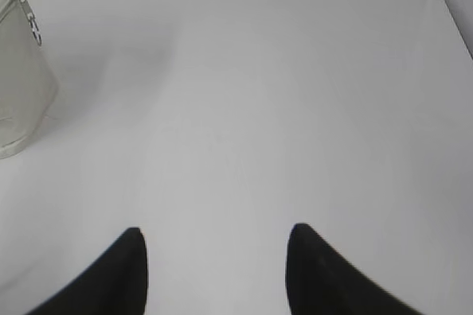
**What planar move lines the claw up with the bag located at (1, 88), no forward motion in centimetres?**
18.4 centimeters left, 0.1 centimeters up

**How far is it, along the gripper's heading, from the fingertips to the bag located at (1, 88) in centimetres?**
25.1 centimeters

